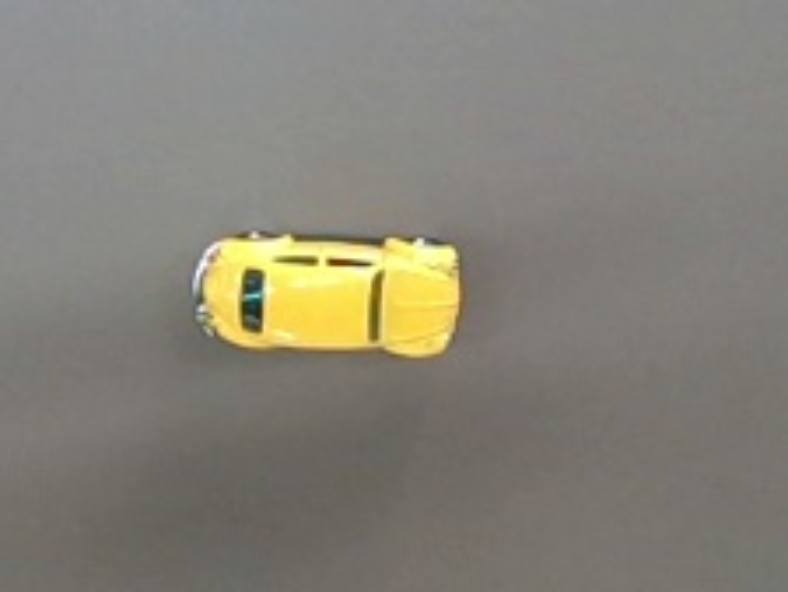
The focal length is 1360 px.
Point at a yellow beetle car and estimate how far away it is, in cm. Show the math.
Position in the image: (264, 292)
Edges: (193, 288), (459, 299)
Size in pixels = sqrt((459 - 193)^2 + (299 - 288)^2) = 266 px
Physical size ≈ 11.0 cm
Distance from the camera = focal length * physical size / size in pixels = 1360 * 11.0 / 266 = 56.2 cm
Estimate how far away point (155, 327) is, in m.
0.584
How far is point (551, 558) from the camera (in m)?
0.605
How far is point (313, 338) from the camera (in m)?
0.551
